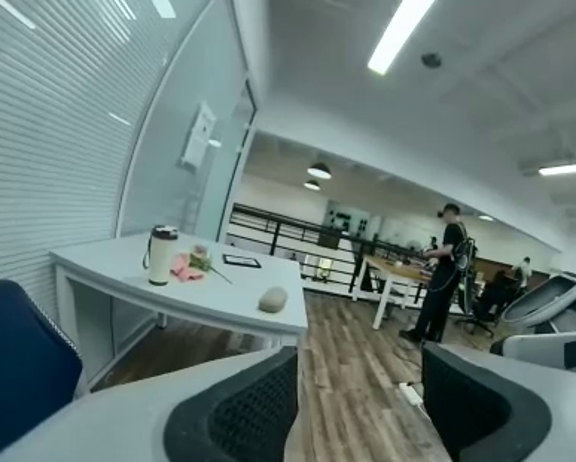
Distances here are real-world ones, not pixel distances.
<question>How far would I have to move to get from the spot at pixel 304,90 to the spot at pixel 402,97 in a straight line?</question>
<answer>1.67 meters or so.</answer>
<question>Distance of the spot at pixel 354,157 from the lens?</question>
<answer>Estimated at 3.26 meters.</answer>
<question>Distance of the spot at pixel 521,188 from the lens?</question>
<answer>Looks like 3.15 meters.</answer>
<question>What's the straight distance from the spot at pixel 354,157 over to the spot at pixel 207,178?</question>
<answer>Around 2.16 meters.</answer>
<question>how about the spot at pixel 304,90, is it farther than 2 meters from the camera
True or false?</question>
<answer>True</answer>
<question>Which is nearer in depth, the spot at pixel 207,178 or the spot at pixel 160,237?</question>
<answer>The spot at pixel 160,237, I think.</answer>
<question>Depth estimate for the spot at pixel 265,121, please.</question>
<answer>The camera is 3.27 meters from the spot at pixel 265,121.</answer>
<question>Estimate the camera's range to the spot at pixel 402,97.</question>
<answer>I'd estimate 3.18 meters.</answer>
